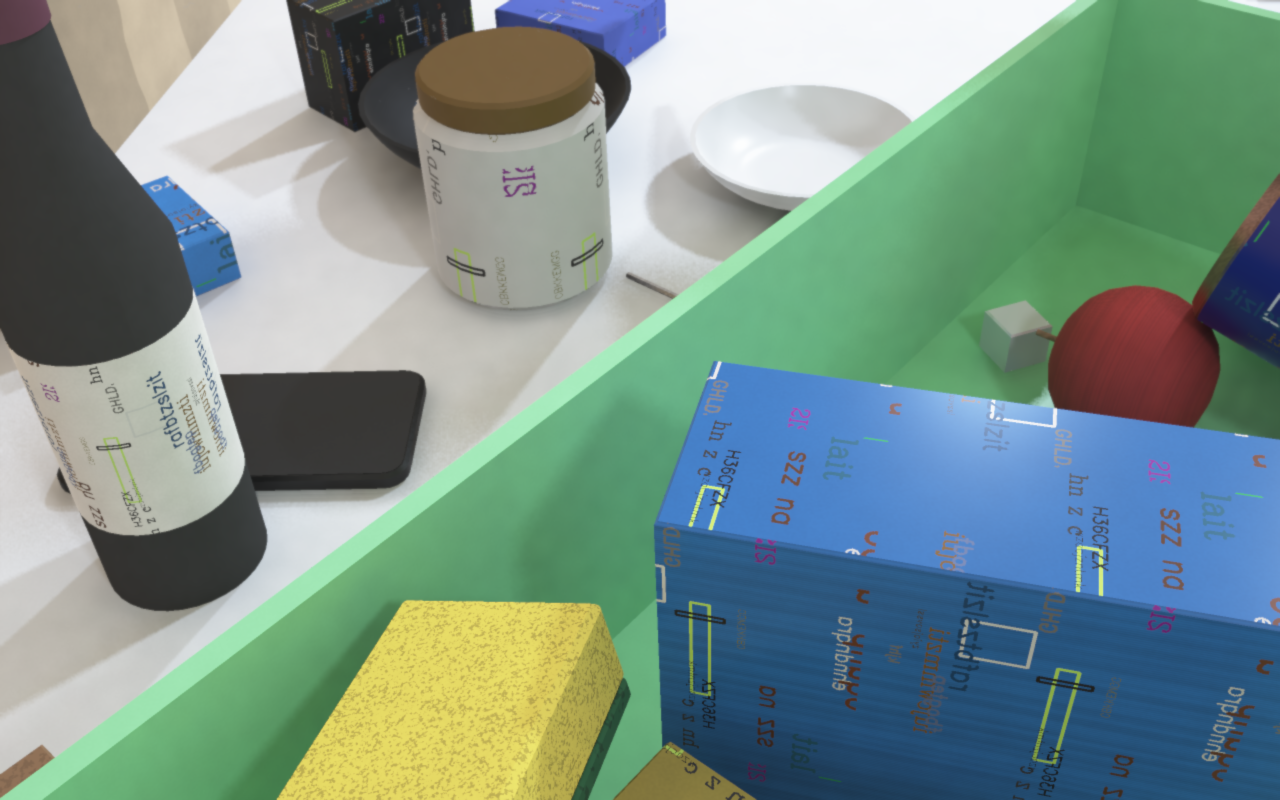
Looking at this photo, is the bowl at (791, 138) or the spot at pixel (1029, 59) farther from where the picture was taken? bowl at (791, 138)
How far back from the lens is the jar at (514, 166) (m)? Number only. 0.566
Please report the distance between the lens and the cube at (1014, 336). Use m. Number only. 0.557
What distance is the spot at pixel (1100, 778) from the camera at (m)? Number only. 0.305
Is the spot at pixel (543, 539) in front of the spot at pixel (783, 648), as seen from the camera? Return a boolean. False
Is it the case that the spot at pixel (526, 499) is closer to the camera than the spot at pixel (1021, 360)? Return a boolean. True
